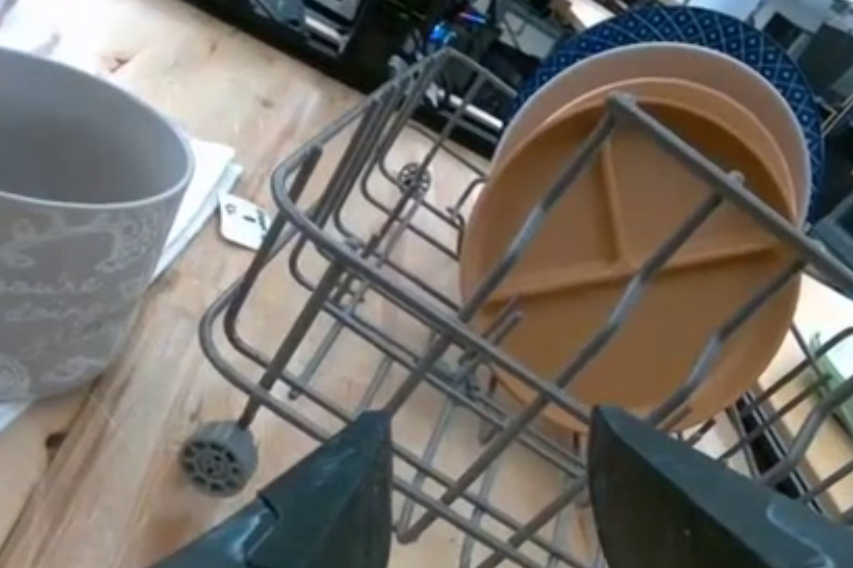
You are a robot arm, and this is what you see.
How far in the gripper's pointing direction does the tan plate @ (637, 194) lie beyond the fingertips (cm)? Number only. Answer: 28.3
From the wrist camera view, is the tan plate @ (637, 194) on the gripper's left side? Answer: no
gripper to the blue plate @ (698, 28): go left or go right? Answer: right
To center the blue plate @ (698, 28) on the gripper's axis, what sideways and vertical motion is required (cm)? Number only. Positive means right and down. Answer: [16.0, -8.3]
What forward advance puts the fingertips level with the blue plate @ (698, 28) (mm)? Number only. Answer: 356
